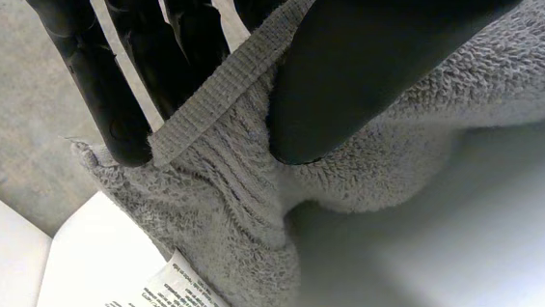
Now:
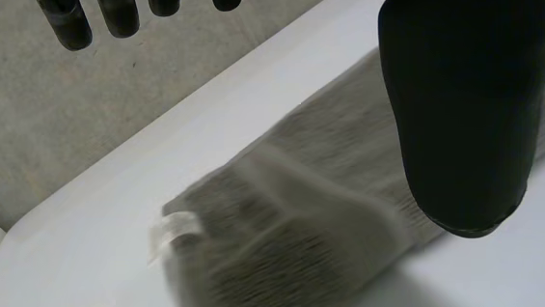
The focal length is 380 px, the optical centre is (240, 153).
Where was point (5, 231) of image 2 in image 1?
[51, 236]
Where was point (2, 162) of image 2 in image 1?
[42, 177]
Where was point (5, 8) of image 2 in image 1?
[32, 42]
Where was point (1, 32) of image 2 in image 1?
[30, 63]
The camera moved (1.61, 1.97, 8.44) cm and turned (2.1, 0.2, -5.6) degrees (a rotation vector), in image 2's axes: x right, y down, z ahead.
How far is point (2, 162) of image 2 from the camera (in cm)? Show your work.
Same point in image 1: (42, 177)
Lens distortion: small
With the camera's turn undone = (42, 177) rotated by (-2.1, -0.2, 5.6) degrees = (38, 171)
Shift in x = 38 - 2 = 36 px
Pixels from centre = 38 - 240 = -202 px
Depth = (focal length * move right - pixels from centre * move ahead) / shift = (380 * 1.61 - (-202) * 8.44) / 36 = (611.8 - (-1704.88)) / 36 = 2316.68 / 36 = 64.4 cm
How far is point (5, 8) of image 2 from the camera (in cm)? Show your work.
Same point in image 1: (32, 42)
Lens distortion: small
With the camera's turn undone = (32, 42) rotated by (-2.1, -0.2, 5.6) degrees = (44, 37)
Shift in x = 44 - 5 = 39 px
Pixels from centre = 44 - 240 = -196 px
Depth = (focal length * move right - pixels from centre * move ahead) / shift = (380 * 1.61 - (-196) * 8.44) / 39 = (611.8 - (-1654.24)) / 39 = 2266.04 / 39 = 58.1 cm
